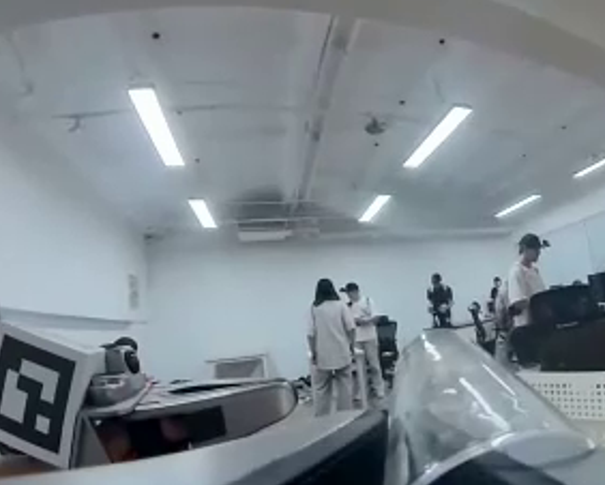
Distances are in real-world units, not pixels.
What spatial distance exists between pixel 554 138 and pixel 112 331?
764.6 cm

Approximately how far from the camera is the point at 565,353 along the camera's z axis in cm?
105.3

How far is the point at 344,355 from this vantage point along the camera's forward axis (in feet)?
11.156

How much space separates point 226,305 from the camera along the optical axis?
589.2 cm

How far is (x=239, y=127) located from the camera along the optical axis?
12.339ft

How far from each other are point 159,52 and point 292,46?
1123 mm

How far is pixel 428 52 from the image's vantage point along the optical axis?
111.24 inches

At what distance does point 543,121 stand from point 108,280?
691.6 centimetres

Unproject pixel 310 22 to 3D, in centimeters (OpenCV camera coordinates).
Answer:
(-2.3, -174.7, 236.7)

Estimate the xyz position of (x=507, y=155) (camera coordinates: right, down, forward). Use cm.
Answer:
(343.7, -156.3, 473.8)

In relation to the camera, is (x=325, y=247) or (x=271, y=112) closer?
(x=271, y=112)

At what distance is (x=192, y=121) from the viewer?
11.698 ft

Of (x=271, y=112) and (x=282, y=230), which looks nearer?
(x=271, y=112)

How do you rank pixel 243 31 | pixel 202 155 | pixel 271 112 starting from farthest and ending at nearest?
1. pixel 202 155
2. pixel 271 112
3. pixel 243 31

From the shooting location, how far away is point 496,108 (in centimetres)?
359.2

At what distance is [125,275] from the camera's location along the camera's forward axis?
5361 mm

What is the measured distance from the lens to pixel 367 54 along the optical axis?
2887 mm

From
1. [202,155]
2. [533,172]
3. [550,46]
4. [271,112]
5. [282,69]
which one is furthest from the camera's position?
[533,172]

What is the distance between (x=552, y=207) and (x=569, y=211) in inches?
15.58

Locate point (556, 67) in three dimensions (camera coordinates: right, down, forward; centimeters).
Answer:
(109.3, -83.0, 107.2)

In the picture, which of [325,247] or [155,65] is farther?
[325,247]

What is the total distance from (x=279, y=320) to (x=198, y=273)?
1.699 m

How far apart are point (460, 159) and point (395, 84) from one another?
229.9 centimetres
